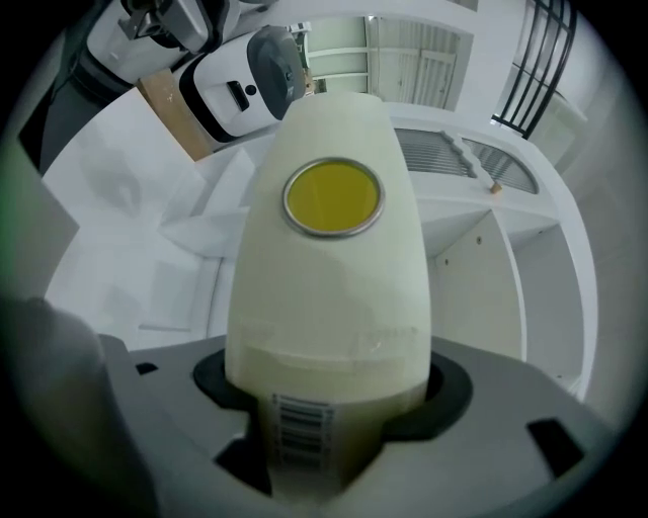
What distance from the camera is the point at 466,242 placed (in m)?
0.250

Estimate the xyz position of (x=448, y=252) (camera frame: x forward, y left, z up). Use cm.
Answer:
(31.4, -29.6, 0.7)

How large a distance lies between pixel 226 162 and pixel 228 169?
132mm

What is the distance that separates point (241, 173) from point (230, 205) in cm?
11.1

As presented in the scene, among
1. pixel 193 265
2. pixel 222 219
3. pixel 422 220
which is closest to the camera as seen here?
pixel 422 220

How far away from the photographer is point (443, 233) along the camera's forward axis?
26.1 centimetres

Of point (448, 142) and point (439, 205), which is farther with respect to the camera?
point (448, 142)

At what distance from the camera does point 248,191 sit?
0.440m

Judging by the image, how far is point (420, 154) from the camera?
0.227 metres

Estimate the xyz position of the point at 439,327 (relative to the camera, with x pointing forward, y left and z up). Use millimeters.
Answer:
(312, -287, -182)

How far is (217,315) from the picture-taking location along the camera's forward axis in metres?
0.473

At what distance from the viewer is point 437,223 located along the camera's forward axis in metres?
0.235

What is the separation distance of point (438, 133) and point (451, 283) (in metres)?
0.361

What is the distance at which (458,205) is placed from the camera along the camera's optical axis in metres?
0.188

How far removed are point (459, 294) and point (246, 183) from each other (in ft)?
2.100

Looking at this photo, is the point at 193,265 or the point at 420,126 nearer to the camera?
the point at 420,126

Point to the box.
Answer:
[329,273]

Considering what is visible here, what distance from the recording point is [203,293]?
19.66 inches
